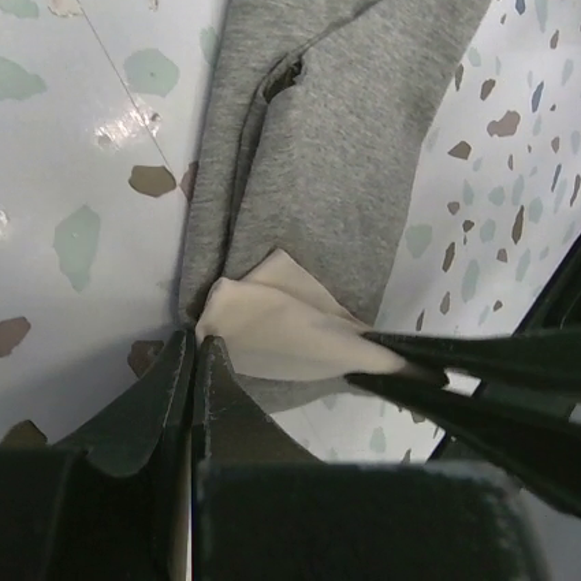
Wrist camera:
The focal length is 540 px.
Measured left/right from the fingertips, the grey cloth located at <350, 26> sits 5 centimetres to the right.
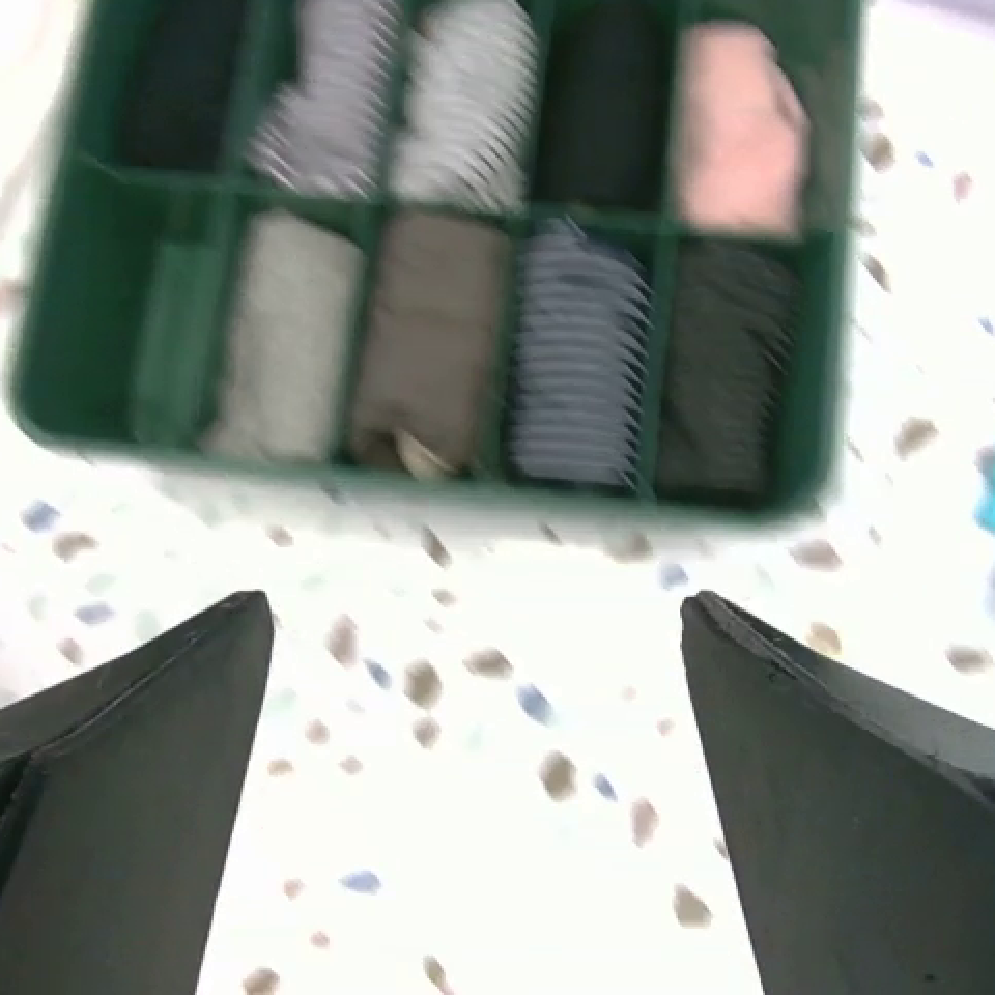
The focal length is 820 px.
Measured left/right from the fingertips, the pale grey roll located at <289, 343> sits 8 centimetres to the left.
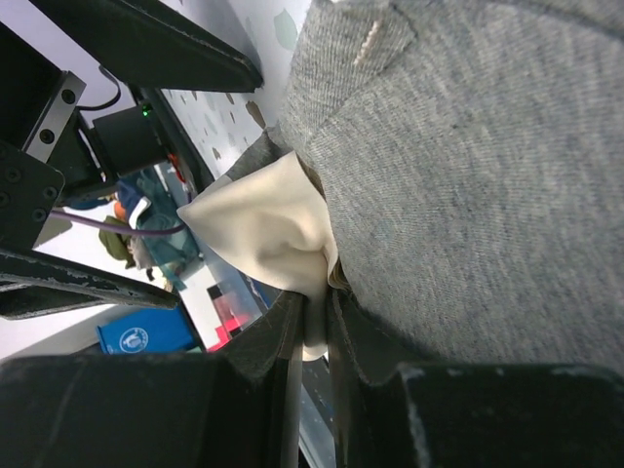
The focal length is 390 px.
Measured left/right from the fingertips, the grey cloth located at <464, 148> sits 3 centimetres to the right.
